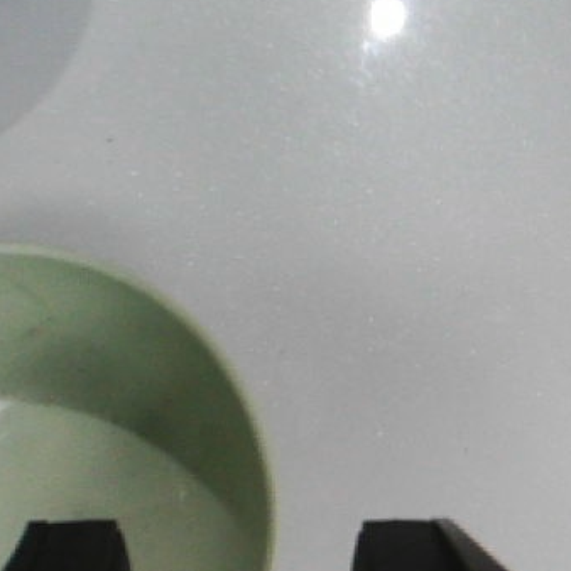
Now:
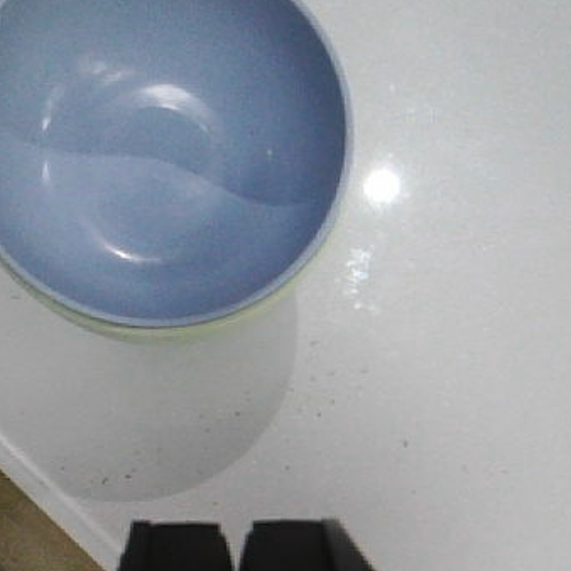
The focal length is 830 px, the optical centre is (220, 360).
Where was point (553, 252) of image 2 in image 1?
out of view
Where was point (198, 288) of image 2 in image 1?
out of view
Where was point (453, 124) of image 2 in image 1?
[446, 281]
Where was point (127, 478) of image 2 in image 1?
out of view
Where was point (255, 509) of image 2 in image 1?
out of view
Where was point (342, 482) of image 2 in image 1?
out of view
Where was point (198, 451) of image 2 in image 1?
out of view
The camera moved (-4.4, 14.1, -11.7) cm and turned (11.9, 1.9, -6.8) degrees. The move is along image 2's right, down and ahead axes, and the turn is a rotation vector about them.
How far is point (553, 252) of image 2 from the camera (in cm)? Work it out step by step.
Match in image 1: out of view, so can't triangulate
Depth by eye ≈ 34.9 cm
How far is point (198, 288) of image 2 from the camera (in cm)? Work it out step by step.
Match in image 1: out of view, so can't triangulate
Depth by eye ≈ 31.6 cm
